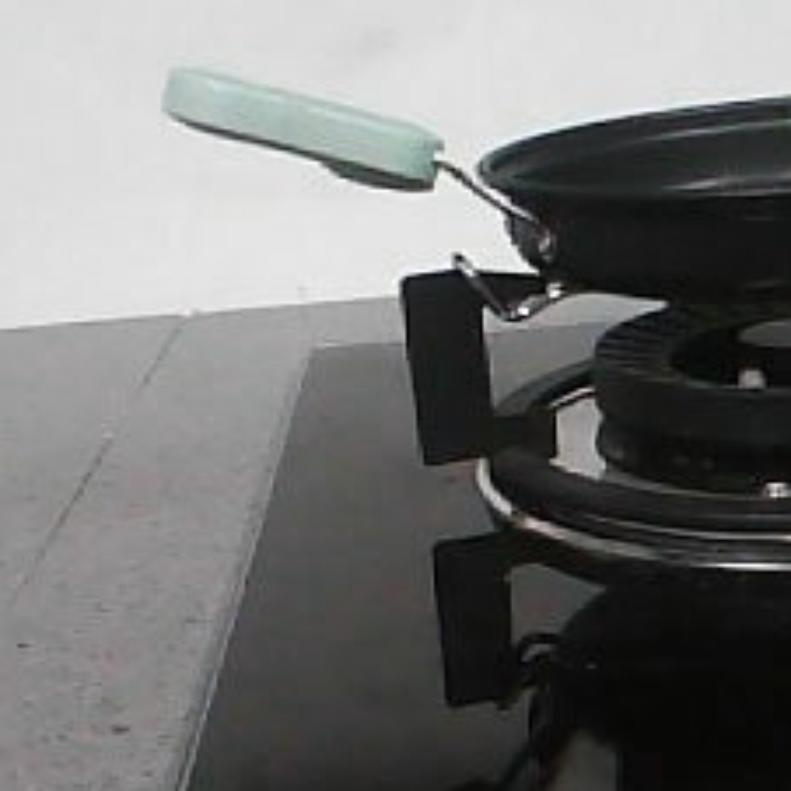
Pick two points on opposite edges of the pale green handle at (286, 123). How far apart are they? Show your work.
Physical size ≈ 6.4 cm
Edge pixels: (165, 89), (437, 167)
Size in pixels = √((437 - 165)² + (167 - 89)²) = 283 px
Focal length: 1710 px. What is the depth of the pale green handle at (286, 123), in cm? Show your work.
Distance = focal length · physical size / size in pixels = 1710 · 6.4 / 283 = 38.7 cm
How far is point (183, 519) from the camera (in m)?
0.48
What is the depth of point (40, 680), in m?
0.39
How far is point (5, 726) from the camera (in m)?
0.37
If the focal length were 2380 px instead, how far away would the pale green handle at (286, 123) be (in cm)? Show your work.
Distance = focal length · physical size / size in pixels = 2380 · 6.4 / 283 = 53.8 cm
